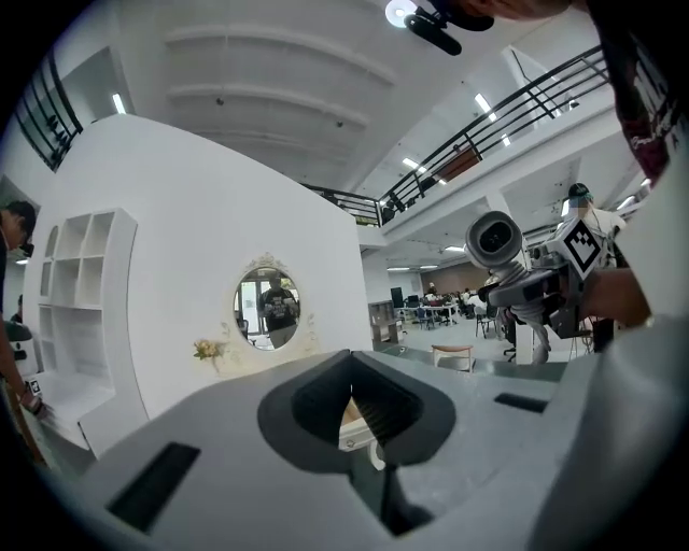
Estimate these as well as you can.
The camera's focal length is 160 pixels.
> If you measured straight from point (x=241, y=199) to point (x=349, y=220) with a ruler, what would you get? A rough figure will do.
About 1.0 metres
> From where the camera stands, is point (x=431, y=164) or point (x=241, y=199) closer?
Point (x=241, y=199)
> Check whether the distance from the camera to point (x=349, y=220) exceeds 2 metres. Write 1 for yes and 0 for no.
0
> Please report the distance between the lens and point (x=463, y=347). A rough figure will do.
About 1.2 metres
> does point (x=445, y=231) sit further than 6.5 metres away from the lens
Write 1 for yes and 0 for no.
0
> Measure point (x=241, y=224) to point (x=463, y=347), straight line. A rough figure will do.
About 2.1 metres
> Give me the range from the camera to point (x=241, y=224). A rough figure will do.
About 1.0 metres
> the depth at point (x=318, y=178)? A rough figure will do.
About 5.2 metres
